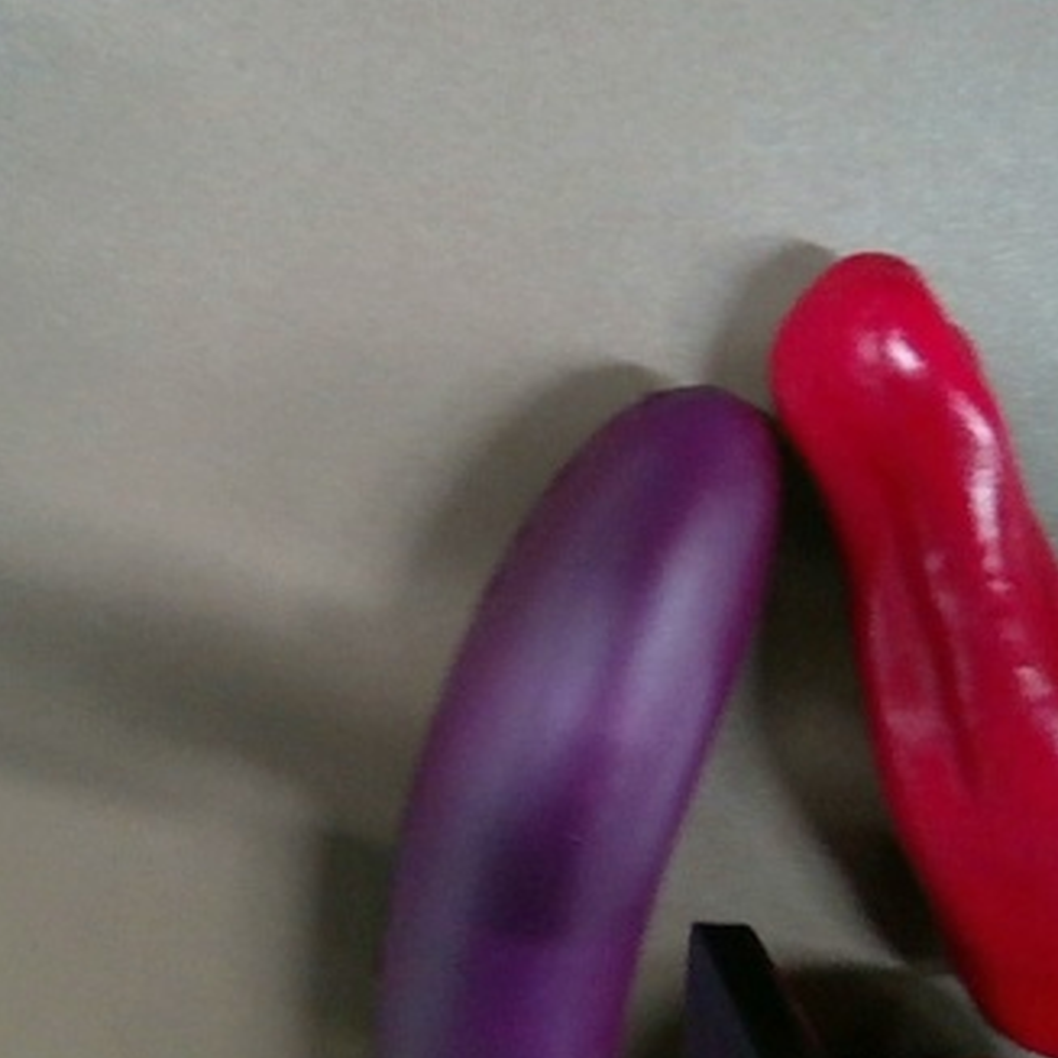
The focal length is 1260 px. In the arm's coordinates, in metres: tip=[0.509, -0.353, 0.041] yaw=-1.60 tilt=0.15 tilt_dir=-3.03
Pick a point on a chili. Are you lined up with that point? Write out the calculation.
Chili: pixel (988, 671)
Where the gripper would land: (331, 822)
Error right in the image ~ 0.094 m
Error up in the image ~ 0.037 m
Image right, in the arm's axes = (cos(yaw), sin(yaw)) = (cos(-1.60), sin(-1.60)) = (-0.029, -1.000)
Image up, in the arm's axes = (-sin(yaw), cos(yaw)) = (1.000, -0.029)
Move = error right * image right + error up * image up = 0.094 * (-0.029, -1.000) + 0.037 * (1.000, -0.029) = (0.034, -0.095) m
New position = tip + move = (0.509, -0.353) + (0.034, -0.095) = (0.543, -0.448) m
Length of the move = sqrt(0.034**2 + (-0.095)**2) = 0.101 m
Lined up (within 0.02 m)? 0.101 >= 0.02, so no
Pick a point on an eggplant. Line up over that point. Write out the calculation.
Eggplant: pixel (567, 836)
Where the gripper would land: (331, 822)
Error right in the image ~ 0.035 m
Error up in the image ~ 0.017 m
Image right, in the arm's axes = (cos(yaw), sin(yaw)) = (cos(-1.60), sin(-1.60)) = (-0.029, -1.000)
Image up, in the arm's axes = (-sin(yaw), cos(yaw)) = (1.000, -0.029)
Move = error right * image right + error up * image up = 0.035 * (-0.029, -1.000) + 0.017 * (1.000, -0.029) = (0.016, -0.035) m
New position = tip + move = (0.509, -0.353) + (0.016, -0.035) = (0.525, -0.388) m
Length of the move = sqrt(0.016**2 + (-0.035)**2) = 0.038 m
Lined up already (within 0.02 m)? 0.038 >= 0.02, so no
